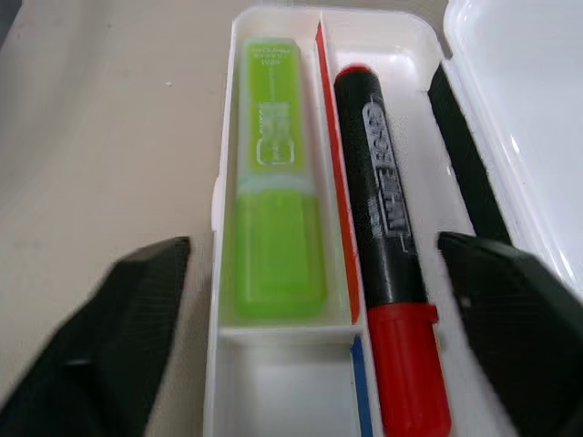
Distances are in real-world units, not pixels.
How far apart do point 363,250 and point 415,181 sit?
4.7 cm

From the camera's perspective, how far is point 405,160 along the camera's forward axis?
0.466 feet

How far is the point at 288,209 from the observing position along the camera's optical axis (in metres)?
0.110

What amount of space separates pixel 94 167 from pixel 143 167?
18mm

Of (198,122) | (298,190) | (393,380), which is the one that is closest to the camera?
(393,380)

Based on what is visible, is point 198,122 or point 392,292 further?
point 198,122

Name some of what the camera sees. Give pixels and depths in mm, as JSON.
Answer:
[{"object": "green marker", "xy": [273, 219], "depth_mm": 108}, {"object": "red marker", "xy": [390, 263], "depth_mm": 103}]

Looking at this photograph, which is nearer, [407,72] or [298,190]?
[298,190]

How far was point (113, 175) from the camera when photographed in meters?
0.133

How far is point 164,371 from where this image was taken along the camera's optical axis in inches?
3.05

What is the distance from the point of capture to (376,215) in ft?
0.362

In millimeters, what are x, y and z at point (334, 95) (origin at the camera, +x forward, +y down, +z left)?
(140, -48, -19)

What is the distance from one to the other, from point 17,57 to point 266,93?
0.395ft

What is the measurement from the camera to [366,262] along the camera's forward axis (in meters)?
0.106

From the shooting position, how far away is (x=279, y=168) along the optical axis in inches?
4.61

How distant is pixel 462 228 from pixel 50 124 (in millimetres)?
163

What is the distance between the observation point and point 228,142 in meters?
0.125

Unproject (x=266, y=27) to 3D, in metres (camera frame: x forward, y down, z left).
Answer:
(0.160, -0.085, 0.009)
